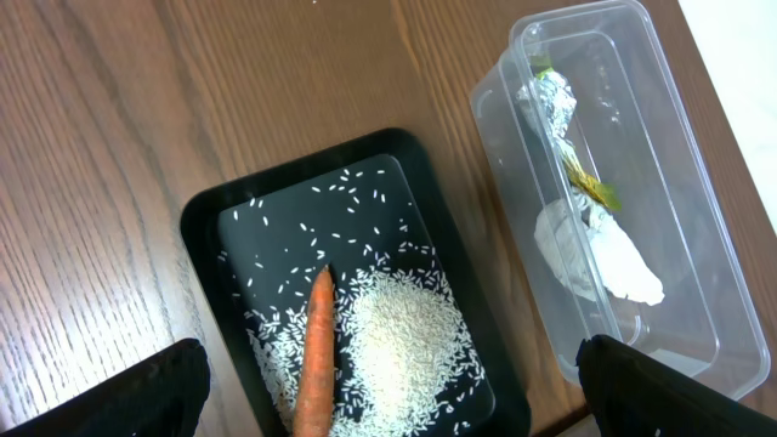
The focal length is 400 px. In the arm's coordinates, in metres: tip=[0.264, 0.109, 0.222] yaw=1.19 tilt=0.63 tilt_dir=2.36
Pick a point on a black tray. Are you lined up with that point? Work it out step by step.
Black tray: at (273, 244)
Spot straight below the gripper: (310, 295)
Gap right in the image: about -0.030 m
Gap up in the image: about 0.039 m
Image right, in the arm's axes = (cos(yaw), sin(yaw)) = (cos(1.19), sin(1.19)) = (0.372, 0.928)
Image up, in the arm's axes = (-sin(yaw), cos(yaw)) = (-0.928, 0.372)
Move = gap right * image right + gap up * image up = -0.030 * (0.372, 0.928) + 0.039 * (-0.928, 0.372) = (-0.047, -0.013) m
Goal = tip + move = (0.264, 0.109) + (-0.047, -0.013) = (0.217, 0.096) m
Distance to move = sqrt((-0.047)^2 + (-0.013)^2) = 0.049 m
Lined up (within 0.02 m)? 0.049 >= 0.02, so no
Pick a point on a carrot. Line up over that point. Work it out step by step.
Carrot: at (317, 382)
Spot straight below the gripper: (310, 295)
Gap right in the image: about 0.006 m
Gap up in the image: about -0.062 m
Image right, in the arm's axes = (cos(yaw), sin(yaw)) = (cos(1.19), sin(1.19)) = (0.372, 0.928)
Image up, in the arm's axes = (-sin(yaw), cos(yaw)) = (-0.928, 0.372)
Move = gap right * image right + gap up * image up = 0.006 * (0.372, 0.928) + (-0.062) * (-0.928, 0.372) = (0.060, -0.017) m
Goal = tip + move = (0.264, 0.109) + (0.060, -0.017) = (0.324, 0.092) m
Distance to move = sqrt(0.060^2 + (-0.017)^2) = 0.062 m
Lined up before moving (within 0.02 m)? 0.062 >= 0.02, so no
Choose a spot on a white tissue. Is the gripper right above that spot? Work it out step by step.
White tissue: at (629, 279)
Spot straight below the gripper: (310, 295)
Gap right in the image: about 0.271 m
Gap up in the image: about 0.013 m
Image right, in the arm's axes = (cos(yaw), sin(yaw)) = (cos(1.19), sin(1.19)) = (0.372, 0.928)
Image up, in the arm's axes = (-sin(yaw), cos(yaw)) = (-0.928, 0.372)
Move = gap right * image right + gap up * image up = 0.271 * (0.372, 0.928) + 0.013 * (-0.928, 0.372) = (0.089, 0.256) m
Goal = tip + move = (0.264, 0.109) + (0.089, 0.256) = (0.353, 0.365) m
Distance to move = sqrt(0.089^2 + 0.256^2) = 0.271 m
Lined up (within 0.02 m)? 0.271 >= 0.02, so no
